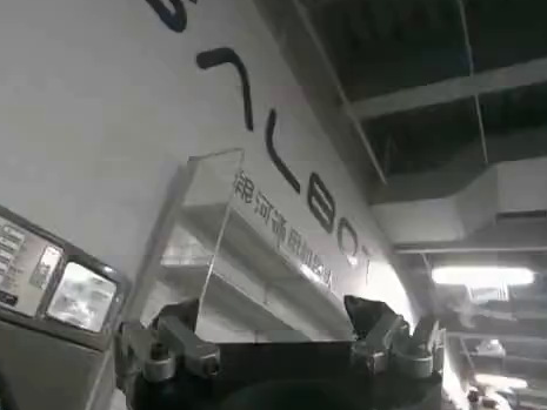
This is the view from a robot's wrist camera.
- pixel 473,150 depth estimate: 4.613 m.
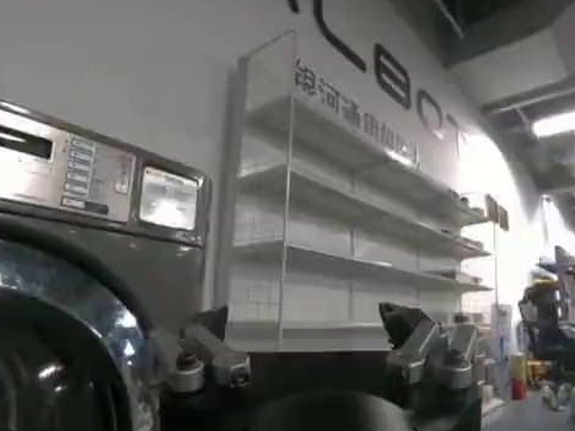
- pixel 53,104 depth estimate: 1.394 m.
